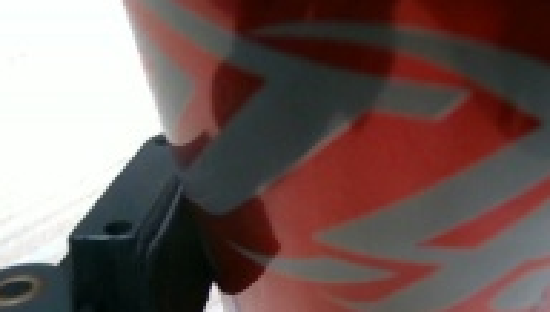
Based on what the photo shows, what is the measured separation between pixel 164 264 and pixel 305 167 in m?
0.03

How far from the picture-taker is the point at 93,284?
7.4cm

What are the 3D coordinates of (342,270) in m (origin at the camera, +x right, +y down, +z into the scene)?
(0.007, 0.012, 0.065)

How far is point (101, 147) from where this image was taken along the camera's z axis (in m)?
0.27

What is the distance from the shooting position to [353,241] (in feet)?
0.20

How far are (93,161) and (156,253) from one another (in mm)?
199

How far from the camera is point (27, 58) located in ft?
1.00

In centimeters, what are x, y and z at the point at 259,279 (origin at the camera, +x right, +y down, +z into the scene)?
(-0.2, 1.4, 7.5)

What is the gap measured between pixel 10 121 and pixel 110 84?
0.145 feet

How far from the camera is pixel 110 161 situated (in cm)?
26.3

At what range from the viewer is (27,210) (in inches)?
9.94

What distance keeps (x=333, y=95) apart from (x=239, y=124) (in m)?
0.01

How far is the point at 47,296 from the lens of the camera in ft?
0.23

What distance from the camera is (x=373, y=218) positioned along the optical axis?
0.06m

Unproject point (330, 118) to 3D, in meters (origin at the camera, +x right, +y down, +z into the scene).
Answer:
(0.005, -0.003, 0.050)

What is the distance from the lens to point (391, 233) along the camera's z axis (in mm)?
59

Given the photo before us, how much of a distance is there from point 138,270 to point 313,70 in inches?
1.42
